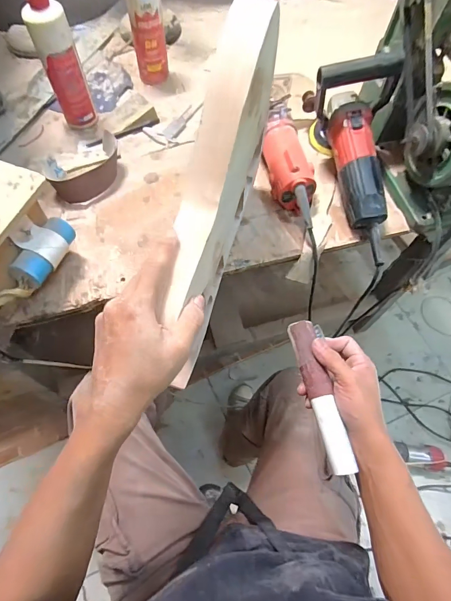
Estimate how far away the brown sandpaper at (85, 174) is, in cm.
62.7
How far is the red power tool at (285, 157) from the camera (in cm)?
58.6
